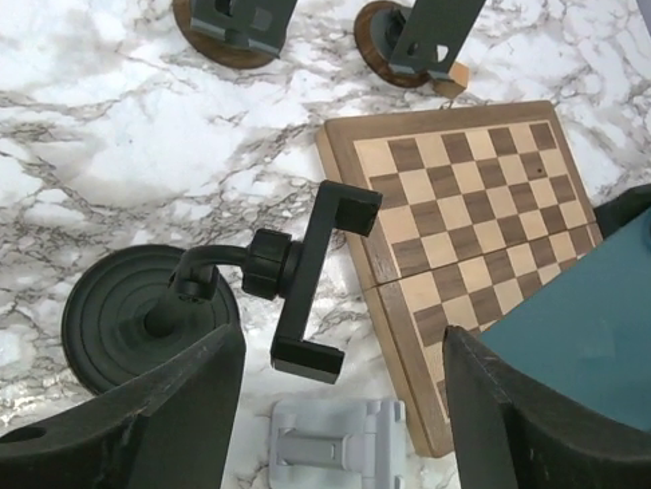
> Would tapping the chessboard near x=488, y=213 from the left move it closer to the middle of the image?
no
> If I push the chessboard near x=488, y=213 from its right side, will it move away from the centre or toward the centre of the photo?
toward the centre
